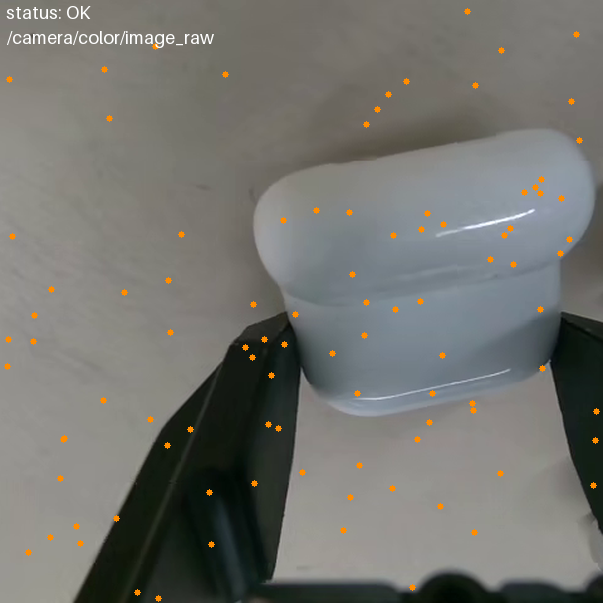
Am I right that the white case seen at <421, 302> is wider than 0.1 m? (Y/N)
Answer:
N
